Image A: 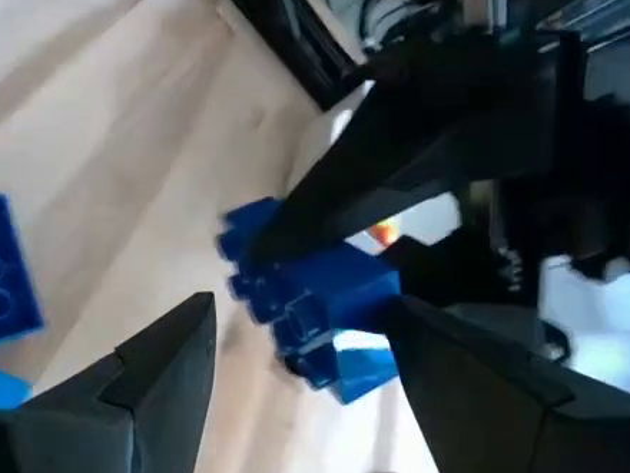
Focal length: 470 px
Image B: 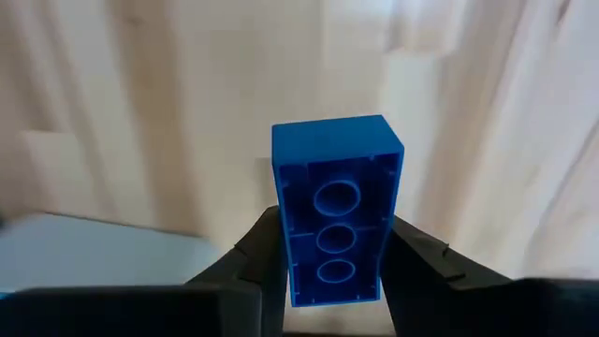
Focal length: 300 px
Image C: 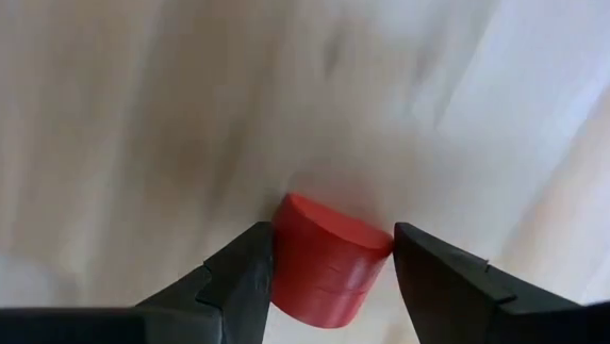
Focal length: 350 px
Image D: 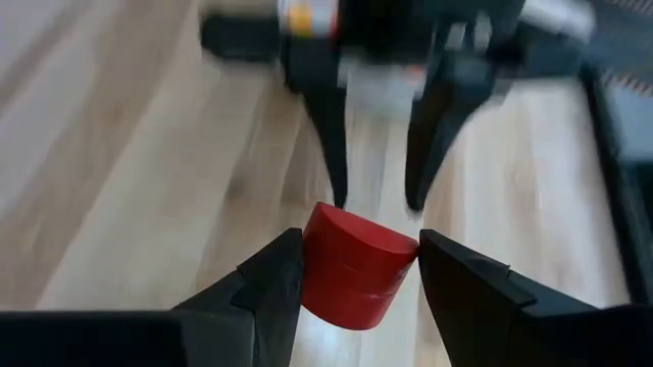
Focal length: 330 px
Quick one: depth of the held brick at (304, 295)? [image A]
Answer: 11.1 centimetres
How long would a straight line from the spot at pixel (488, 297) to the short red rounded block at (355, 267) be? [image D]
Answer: 4.0 centimetres
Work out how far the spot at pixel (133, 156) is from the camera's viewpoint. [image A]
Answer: 28.1 centimetres
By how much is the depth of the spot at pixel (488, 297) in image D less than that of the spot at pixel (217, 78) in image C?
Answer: 3.4 centimetres
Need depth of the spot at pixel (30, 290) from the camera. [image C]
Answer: 11.8 centimetres
